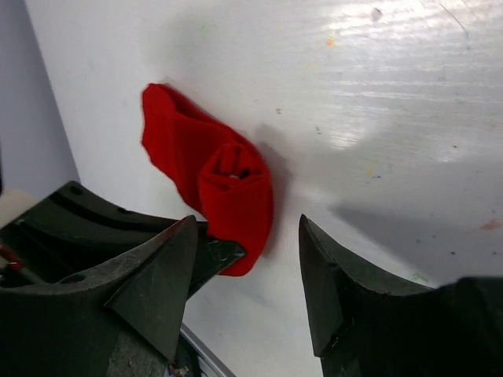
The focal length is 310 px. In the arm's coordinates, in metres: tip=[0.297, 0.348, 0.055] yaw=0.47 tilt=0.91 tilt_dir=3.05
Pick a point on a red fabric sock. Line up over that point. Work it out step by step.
Red fabric sock: pixel (221, 176)
Going straight down, the gripper lands at: (299, 200)
Offset right in the picture ~ -0.024 m
Offset up in the picture ~ 0.018 m
Picture right, in the arm's axes = (cos(yaw), sin(yaw)) = (cos(0.47), sin(0.47)) = (0.892, 0.453)
Picture up, in the arm's axes = (-sin(yaw), cos(yaw)) = (-0.453, 0.892)
Move = offset right * picture right + offset up * picture up = -0.024 * (0.892, 0.453) + 0.018 * (-0.453, 0.892) = (-0.030, 0.005) m
Goal = tip + move = (0.297, 0.348) + (-0.030, 0.005) = (0.267, 0.353) m
Length of the move = sqrt((-0.030)**2 + 0.005**2) = 0.030 m
Already lined up (within 0.02 m)? 0.030 >= 0.02, so no
